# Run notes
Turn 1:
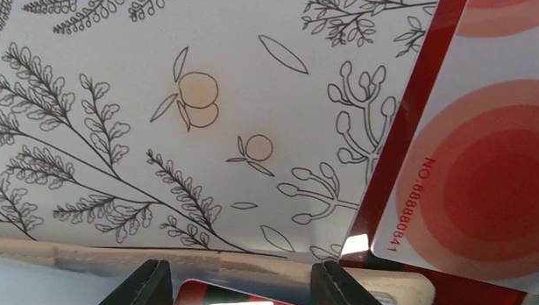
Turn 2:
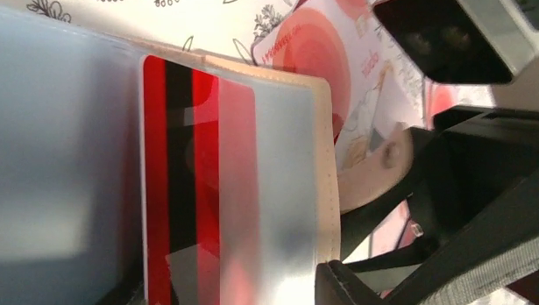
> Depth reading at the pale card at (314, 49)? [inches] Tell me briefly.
Roughly 6 inches from the viewpoint.
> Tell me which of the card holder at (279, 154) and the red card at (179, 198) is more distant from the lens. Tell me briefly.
The card holder is the farther one.
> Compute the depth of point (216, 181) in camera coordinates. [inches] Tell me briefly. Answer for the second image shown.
Maybe 4 inches.
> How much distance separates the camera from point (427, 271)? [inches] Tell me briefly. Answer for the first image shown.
Roughly 4 inches.
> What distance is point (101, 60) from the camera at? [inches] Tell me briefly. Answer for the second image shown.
The depth is 3 inches.
